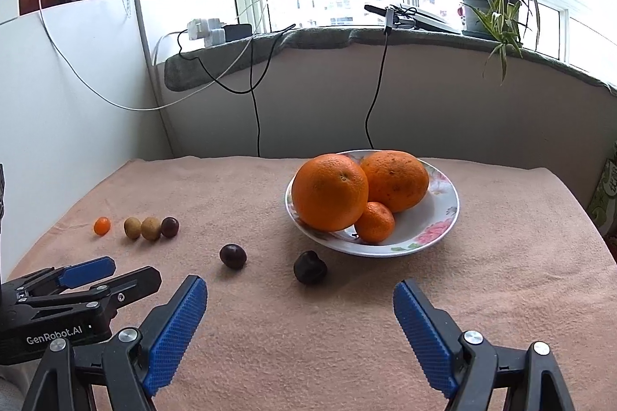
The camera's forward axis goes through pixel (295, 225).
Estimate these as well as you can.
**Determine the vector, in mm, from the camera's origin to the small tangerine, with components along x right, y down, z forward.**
67, 12, 228

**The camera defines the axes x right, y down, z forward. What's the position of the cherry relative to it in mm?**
10, 47, 214

